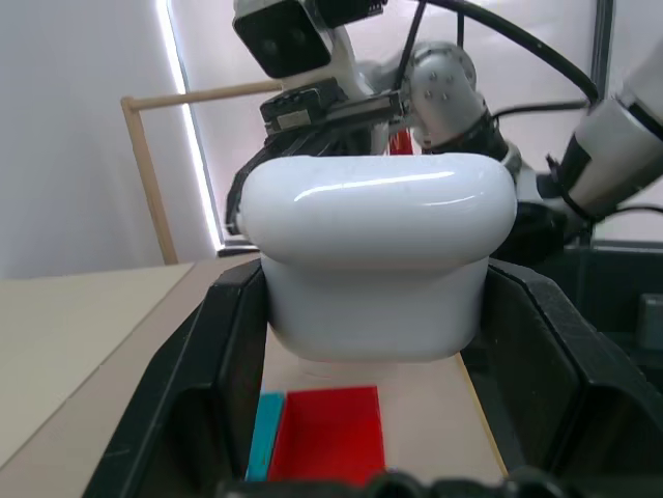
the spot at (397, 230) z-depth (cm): 7.4
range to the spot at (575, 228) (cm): 32.6
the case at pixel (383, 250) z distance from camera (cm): 7.7
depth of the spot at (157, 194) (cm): 107.5
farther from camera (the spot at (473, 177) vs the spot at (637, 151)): spot at (637, 151)
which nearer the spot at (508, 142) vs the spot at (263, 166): spot at (263, 166)
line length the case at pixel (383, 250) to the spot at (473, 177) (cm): 2.1
